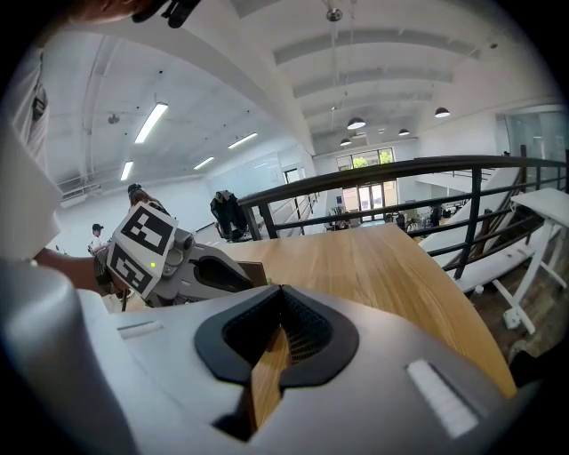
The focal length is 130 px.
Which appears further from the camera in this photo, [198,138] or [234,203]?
[198,138]

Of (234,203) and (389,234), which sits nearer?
(389,234)

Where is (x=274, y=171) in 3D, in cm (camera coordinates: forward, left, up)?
(509.3, 38.2, 207.7)

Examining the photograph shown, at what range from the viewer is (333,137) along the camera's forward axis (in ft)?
17.281

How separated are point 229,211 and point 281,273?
186.8 centimetres

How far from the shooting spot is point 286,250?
56.5 centimetres

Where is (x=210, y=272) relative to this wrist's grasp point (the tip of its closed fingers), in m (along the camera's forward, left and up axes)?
(0.090, 0.113, -0.025)

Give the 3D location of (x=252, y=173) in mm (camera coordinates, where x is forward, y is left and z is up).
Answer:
(5250, 1274, 2087)

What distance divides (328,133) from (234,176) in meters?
4.646

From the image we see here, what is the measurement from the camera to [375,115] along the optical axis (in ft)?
12.985

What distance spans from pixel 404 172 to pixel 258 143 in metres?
5.418

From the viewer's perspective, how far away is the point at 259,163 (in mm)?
5081

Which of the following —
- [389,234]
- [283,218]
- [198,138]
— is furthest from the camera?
[198,138]

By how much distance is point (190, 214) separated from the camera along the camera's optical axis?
5472mm

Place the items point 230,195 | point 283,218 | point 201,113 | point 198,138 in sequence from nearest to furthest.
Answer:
point 283,218 < point 230,195 < point 201,113 < point 198,138

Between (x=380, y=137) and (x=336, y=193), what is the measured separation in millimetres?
3390

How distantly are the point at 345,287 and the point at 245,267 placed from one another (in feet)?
0.792

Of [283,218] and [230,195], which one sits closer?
[283,218]

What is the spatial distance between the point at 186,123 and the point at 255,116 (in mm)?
2255

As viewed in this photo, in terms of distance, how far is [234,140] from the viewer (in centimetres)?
478.4

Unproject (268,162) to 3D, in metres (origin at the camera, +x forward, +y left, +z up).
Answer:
(4.998, 0.592, 2.459)

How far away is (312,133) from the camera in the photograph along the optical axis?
5.420 metres

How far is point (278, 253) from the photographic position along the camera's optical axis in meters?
0.551

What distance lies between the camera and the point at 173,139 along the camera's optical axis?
326.5 cm

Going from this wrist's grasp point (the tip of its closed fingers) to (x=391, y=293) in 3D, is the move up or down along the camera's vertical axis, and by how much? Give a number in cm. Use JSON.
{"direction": "down", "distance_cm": 9.9}

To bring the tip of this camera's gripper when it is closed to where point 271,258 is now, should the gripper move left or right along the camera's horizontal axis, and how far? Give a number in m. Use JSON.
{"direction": "left", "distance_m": 0.043}

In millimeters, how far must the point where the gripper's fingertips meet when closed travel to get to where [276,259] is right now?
422
